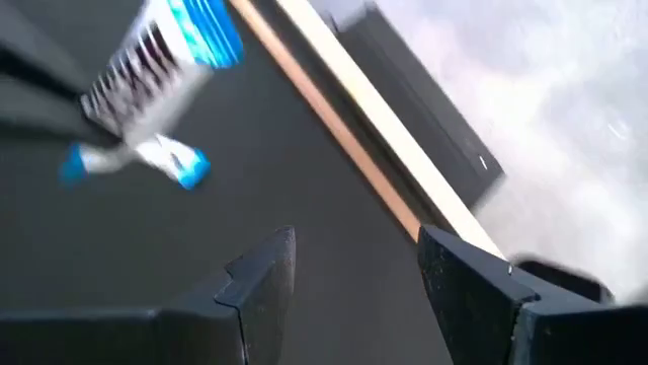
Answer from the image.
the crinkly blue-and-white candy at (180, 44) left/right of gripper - Left.
